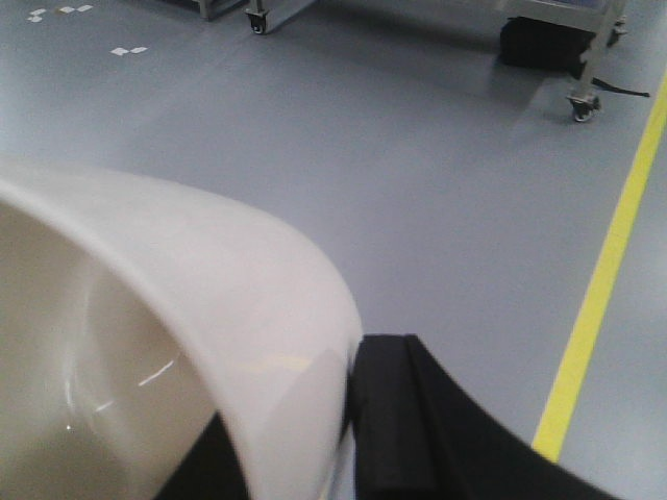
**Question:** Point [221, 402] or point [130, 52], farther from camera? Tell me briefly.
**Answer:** Point [130, 52] is deeper.

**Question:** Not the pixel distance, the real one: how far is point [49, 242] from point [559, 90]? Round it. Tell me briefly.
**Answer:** 212 cm or so.

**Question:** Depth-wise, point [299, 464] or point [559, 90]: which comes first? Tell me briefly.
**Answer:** That would be point [299, 464].

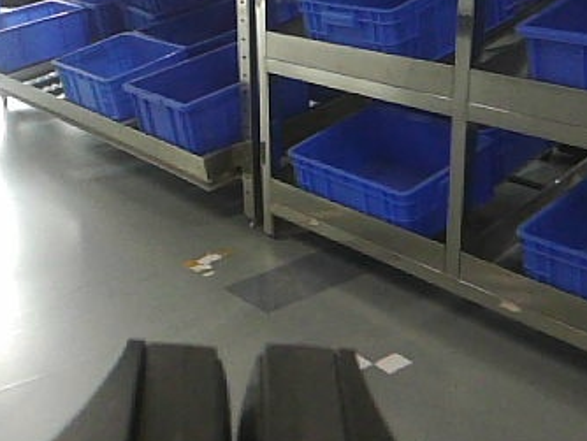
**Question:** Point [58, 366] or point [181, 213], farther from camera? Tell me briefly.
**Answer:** Point [181, 213] is deeper.

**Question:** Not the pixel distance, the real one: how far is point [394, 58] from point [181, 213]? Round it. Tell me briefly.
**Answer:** 92 cm or so.

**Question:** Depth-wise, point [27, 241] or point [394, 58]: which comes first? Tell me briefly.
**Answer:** That would be point [394, 58].

